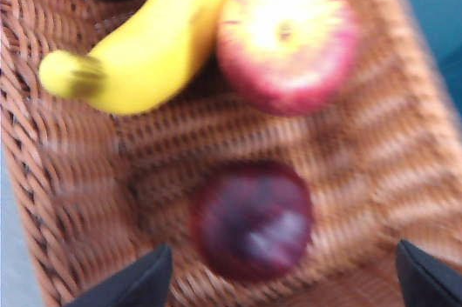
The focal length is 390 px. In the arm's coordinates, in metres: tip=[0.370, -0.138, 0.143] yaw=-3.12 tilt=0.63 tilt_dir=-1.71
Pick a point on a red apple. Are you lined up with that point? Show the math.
Red apple: pixel (287, 36)
Where the gripper would land, going straight down: (276, 257)
Error right in the picture ≈ 0.004 m
Error up in the picture ≈ 0.098 m
Picture right, in the arm's axes = (cos(yaw), sin(yaw)) = (cos(-3.12), sin(-3.12)) = (-1.000, -0.022)
Picture up, in the arm's axes = (-sin(yaw), cos(yaw)) = (0.022, -1.000)
Move = error right × picture right + error up × picture up = 0.004 × (-1.000, -0.022) + 0.098 × (0.022, -1.000) = (-0.002, -0.098) m
New position = tip + move = (0.370, -0.138) + (-0.002, -0.098) = (0.368, -0.236) m
Length of the move = √((-0.002)² + (-0.098)²) = 0.098 m
Lined up (within 0.02 m)? 0.098 ≥ 0.02, so no
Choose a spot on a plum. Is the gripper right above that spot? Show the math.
Plum: pixel (254, 222)
Where the gripper would land, going straight down: (276, 257)
Error right in the picture ≈ -0.010 m
Error up in the picture ≈ 0.014 m
Picture right, in the arm's axes = (cos(yaw), sin(yaw)) = (cos(-3.12), sin(-3.12)) = (-1.000, -0.022)
Picture up, in the arm's axes = (-sin(yaw), cos(yaw)) = (0.022, -1.000)
Move = error right × picture right + error up × picture up = -0.010 × (-1.000, -0.022) + 0.014 × (0.022, -1.000) = (0.010, -0.014) m
New position = tip + move = (0.370, -0.138) + (0.010, -0.014) = (0.380, -0.152) m
Length of the move = √(0.010² + (-0.014)²) = 0.017 m
Lined up (within 0.02 m)? 0.017 < 0.02, so yes
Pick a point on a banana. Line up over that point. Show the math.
Banana: pixel (158, 46)
Where the gripper would land, going straight down: (276, 257)
Error right in the picture ≈ -0.056 m
Error up in the picture ≈ 0.096 m
Picture right, in the arm's axes = (cos(yaw), sin(yaw)) = (cos(-3.12), sin(-3.12)) = (-1.000, -0.022)
Picture up, in the arm's axes = (-sin(yaw), cos(yaw)) = (0.022, -1.000)
Move = error right × picture right + error up × picture up = -0.056 × (-1.000, -0.022) + 0.096 × (0.022, -1.000) = (0.058, -0.095) m
New position = tip + move = (0.370, -0.138) + (0.058, -0.095) = (0.428, -0.233) m
Length of the move = √(0.058² + (-0.095)²) = 0.111 m
Lined up already (within 0.02 m)? 0.111 ≥ 0.02, so no
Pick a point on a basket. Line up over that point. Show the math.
Basket: pixel (392, 168)
Where the gripper would land, going straight down: (276, 257)
Error right in the picture ≈ 0.067 m
Error up in the picture ≈ 0.049 m
Picture right, in the arm's axes = (cos(yaw), sin(yaw)) = (cos(-3.12), sin(-3.12)) = (-1.000, -0.022)
Picture up, in the arm's axes = (-sin(yaw), cos(yaw)) = (0.022, -1.000)
Move = error right × picture right + error up × picture up = 0.067 × (-1.000, -0.022) + 0.049 × (0.022, -1.000) = (-0.066, -0.050) m
New position = tip + move = (0.370, -0.138) + (-0.066, -0.050) = (0.304, -0.188) m
Length of the move = √((-0.066)² + (-0.050)²) = 0.083 m
Lined up already (within 0.02 m)? 0.083 ≥ 0.02, so no
